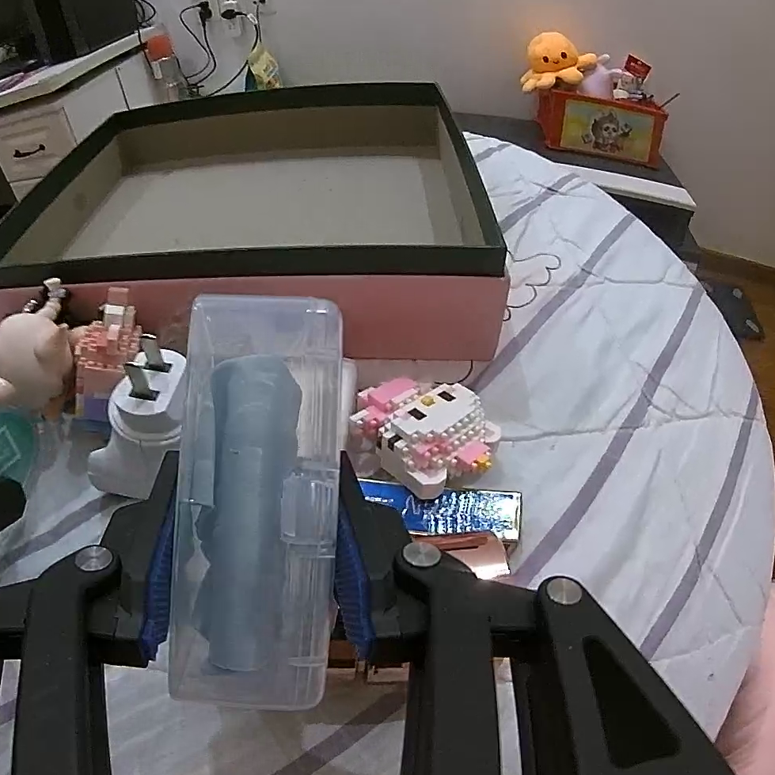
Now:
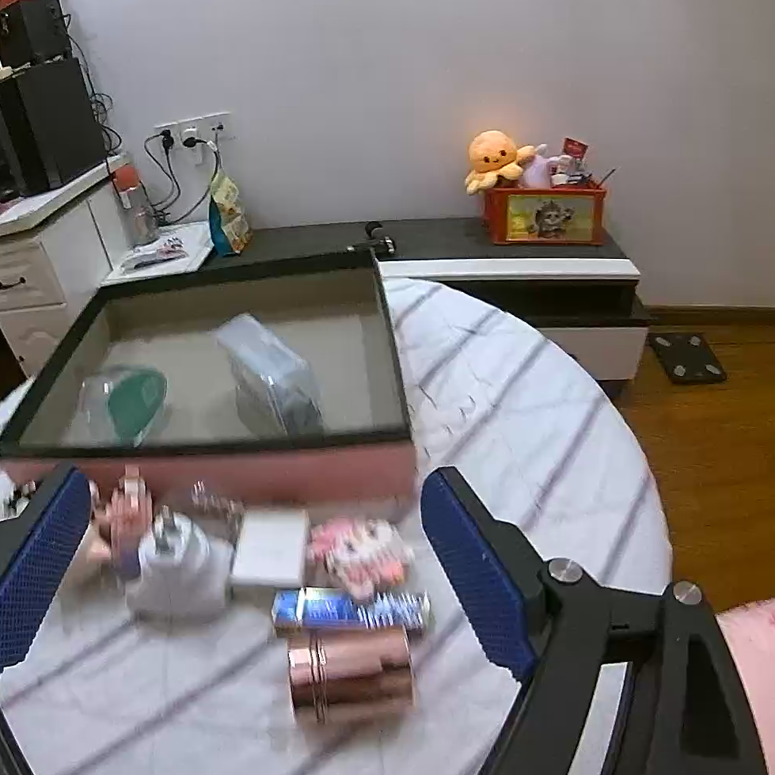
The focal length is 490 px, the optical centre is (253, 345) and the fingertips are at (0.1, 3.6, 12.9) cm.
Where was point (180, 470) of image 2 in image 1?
[183, 291]
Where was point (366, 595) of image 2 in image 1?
[436, 482]
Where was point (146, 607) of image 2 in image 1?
[115, 484]
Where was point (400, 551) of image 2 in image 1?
[484, 426]
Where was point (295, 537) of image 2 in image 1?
[338, 389]
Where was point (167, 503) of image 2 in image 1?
[158, 335]
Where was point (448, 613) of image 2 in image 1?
[548, 515]
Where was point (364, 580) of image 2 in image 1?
[434, 460]
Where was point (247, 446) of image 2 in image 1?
[273, 259]
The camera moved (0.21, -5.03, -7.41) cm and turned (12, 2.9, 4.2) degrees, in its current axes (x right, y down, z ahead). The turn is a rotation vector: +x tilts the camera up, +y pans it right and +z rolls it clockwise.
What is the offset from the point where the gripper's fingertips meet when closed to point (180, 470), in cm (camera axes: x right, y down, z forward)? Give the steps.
Same point in image 1: (183, 291)
Lens distortion: small
Without the rotation = (183, 291) rotated by (-12, -2.9, -4.2) degrees = (157, 400)
Parallax in y = 400 − 470 = -70 px
Pixels from centre = 400 − 345 = 55 px
Depth = (focal length × move down − pixels from centre × move ahead) / parallax = (490 × (-5.03) − 55 × (-7.41)) / (-70) = (-2464.7 − (-407.55)) / (-70) = -2057.15 / (-70) = 29.4 cm
Right of the camera ≈ -4.5 cm
Down from the camera ≈ 7.7 cm
Offset = (right, down, depth) − fingertips = (-4.5, 7.7, 29.4) − (0.1, 3.6, 12.9) = (-4.6, 4.1, 16.5) cm
Between the fingers? no
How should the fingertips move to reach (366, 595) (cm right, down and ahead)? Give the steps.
Same point in image 1: (436, 482)
Lens distortion: significant, but it mostly cancels in the depth
Without the rotation = (436, 482) rotated by (-12, -2.9, -4.2) degrees = (436, 583)
Parallax in x = 436 − 366 = 70 px
Pixels from centre = 436 − 253 = 183 px
Depth = (focal length × move right − pixels from centre × move ahead) / parallax = (490 × 0.21 − 183 × (-7.41)) / 70 = (102.9 − (-1356.03)) / 70 = 1458.93 / 70 = 20.8 cm
Right of the camera ≈ 5.5 cm
Down from the camera ≈ 12.0 cm
Offset = (right, down, depth) − fingertips = (5.5, 12.0, 20.8) − (0.1, 3.6, 12.9) = (5.4, 8.4, 7.9) cm
Between the fingers? no
